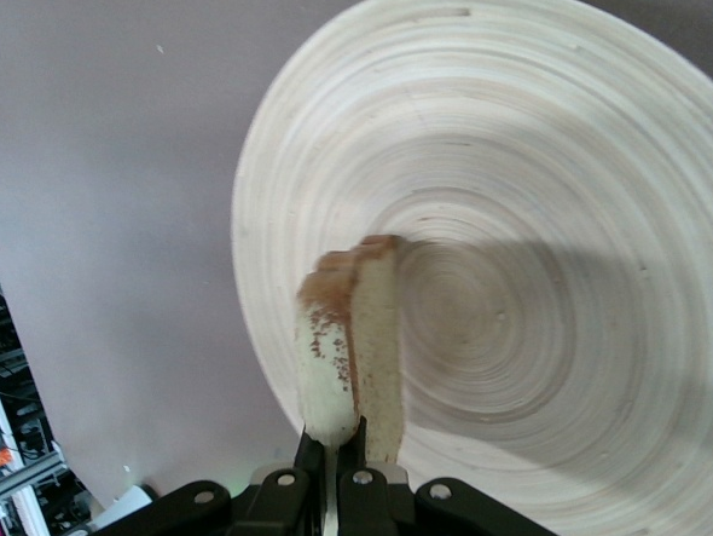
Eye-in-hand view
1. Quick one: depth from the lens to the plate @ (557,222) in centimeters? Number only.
19.6
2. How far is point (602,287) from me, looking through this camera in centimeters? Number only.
19.1
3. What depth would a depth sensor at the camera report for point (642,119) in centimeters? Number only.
15.5
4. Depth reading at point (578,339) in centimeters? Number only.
21.2
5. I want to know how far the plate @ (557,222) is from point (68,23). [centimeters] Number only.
54.0
